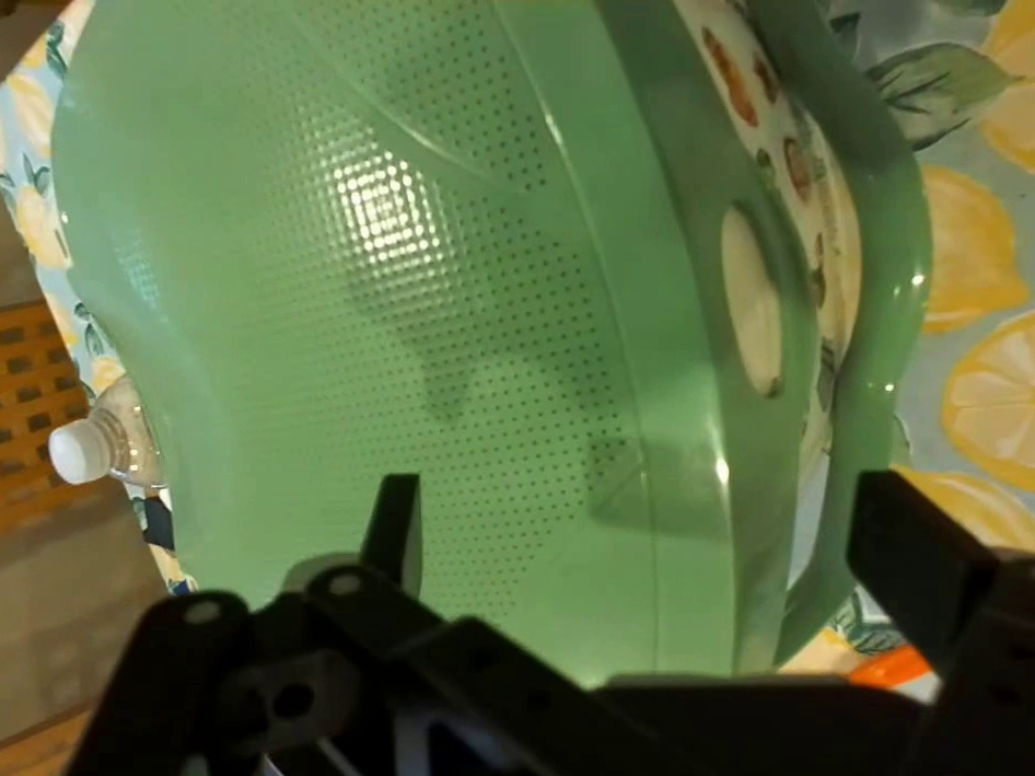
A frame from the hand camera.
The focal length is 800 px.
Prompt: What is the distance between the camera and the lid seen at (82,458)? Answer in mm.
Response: 370 millimeters

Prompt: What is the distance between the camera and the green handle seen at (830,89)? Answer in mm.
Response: 258 millimeters

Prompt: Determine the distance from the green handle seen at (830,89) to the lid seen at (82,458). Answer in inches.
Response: 13.5 inches

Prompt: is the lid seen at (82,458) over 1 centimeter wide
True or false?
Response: true

